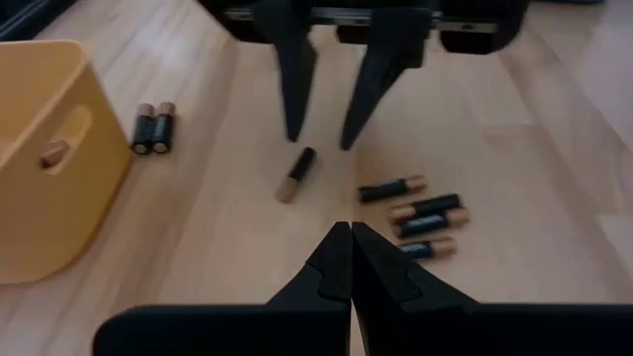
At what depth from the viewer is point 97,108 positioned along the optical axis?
196mm

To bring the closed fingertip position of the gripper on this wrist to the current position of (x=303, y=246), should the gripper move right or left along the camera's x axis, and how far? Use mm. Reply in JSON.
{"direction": "left", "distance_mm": 19}

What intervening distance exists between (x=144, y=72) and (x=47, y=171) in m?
0.19

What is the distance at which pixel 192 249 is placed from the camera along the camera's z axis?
193 mm

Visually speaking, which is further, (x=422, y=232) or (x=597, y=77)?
(x=597, y=77)

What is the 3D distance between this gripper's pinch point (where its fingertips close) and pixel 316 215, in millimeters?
93

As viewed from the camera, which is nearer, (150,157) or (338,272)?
(338,272)

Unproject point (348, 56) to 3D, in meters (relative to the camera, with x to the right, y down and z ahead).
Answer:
(0.029, -0.121, 0.313)

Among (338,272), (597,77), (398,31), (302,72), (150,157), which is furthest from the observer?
(597,77)

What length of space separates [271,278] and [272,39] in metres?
0.14

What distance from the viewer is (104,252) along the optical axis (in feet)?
0.64

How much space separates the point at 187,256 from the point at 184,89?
0.574 feet

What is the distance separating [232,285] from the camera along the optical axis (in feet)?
0.58

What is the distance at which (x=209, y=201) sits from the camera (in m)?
0.21

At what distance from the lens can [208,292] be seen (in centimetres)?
17.5

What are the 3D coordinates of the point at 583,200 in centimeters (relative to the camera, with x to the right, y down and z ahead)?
(16.3, 1.2, 19.5)

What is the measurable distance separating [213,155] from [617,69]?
34.4 cm

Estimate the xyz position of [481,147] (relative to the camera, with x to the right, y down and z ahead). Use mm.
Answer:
(116, -24, 227)

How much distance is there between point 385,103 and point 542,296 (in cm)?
17.1

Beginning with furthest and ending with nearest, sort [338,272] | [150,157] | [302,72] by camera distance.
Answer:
[150,157], [302,72], [338,272]

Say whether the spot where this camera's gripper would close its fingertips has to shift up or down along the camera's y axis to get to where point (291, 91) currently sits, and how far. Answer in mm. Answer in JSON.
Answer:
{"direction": "up", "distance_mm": 71}

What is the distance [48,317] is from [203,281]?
0.275 feet

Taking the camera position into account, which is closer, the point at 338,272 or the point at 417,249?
the point at 338,272

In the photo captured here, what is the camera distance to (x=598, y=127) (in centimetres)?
23.2

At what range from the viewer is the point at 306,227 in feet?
0.65

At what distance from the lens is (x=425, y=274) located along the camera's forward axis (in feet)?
0.22

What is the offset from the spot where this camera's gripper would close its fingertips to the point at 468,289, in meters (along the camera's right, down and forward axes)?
(0.068, 0.038, 0.057)
